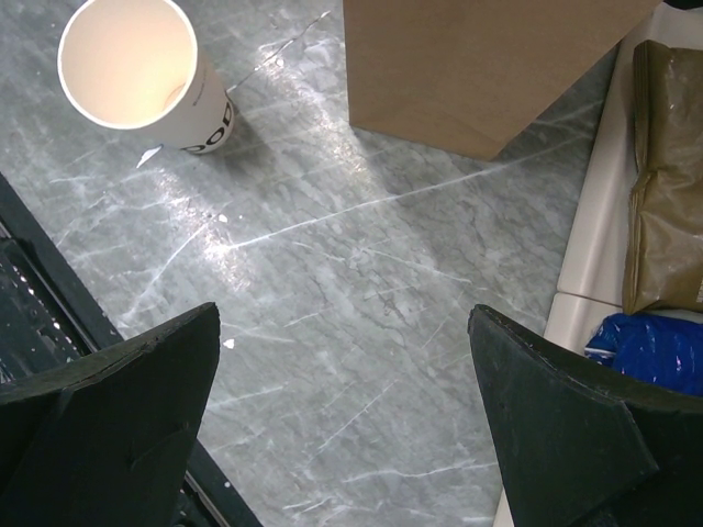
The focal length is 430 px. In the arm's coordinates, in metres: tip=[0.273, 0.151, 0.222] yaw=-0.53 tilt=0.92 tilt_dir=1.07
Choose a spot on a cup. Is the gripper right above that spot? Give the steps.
Cup: at (135, 71)
Where the gripper would land: (368, 294)
Error right in the image ≈ -0.170 m
Error up in the image ≈ 0.167 m
Image right, in the arm's axes = (cos(yaw), sin(yaw)) = (cos(-0.53), sin(-0.53)) = (0.863, -0.506)
Image up, in the arm's axes = (-sin(yaw), cos(yaw)) = (0.506, 0.863)
Move = error right * image right + error up * image up = -0.170 * (0.863, -0.506) + 0.167 * (0.506, 0.863) = (-0.062, 0.230) m
Target = tip + move = (0.273, 0.151) + (-0.062, 0.230) = (0.211, 0.381) m
Distance to move = sqrt((-0.062)^2 + 0.230^2) = 0.238 m
Lined up (within 0.02 m)? 0.238 >= 0.02, so no
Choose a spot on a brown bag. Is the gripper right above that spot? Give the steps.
Brown bag: at (665, 246)
Where the gripper would land: (368, 294)
Error right in the image ≈ 0.208 m
Error up in the image ≈ 0.035 m
Image right, in the arm's axes = (cos(yaw), sin(yaw)) = (cos(-0.53), sin(-0.53)) = (0.863, -0.506)
Image up, in the arm's axes = (-sin(yaw), cos(yaw)) = (0.506, 0.863)
Move = error right * image right + error up * image up = 0.208 * (0.863, -0.506) + 0.035 * (0.506, 0.863) = (0.197, -0.075) m
Target = tip + move = (0.273, 0.151) + (0.197, -0.075) = (0.470, 0.076) m
Distance to move = sqrt(0.197^2 + (-0.075)^2) = 0.211 m
Lined up (within 0.02 m)? 0.211 >= 0.02, so no
